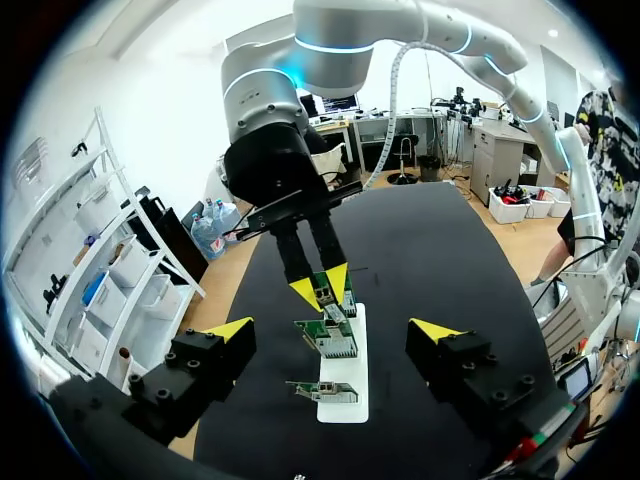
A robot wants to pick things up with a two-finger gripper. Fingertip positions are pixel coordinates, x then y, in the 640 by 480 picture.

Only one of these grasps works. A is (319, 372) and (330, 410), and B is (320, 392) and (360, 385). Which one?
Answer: A

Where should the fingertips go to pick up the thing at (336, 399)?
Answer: [[323, 403], [324, 377]]

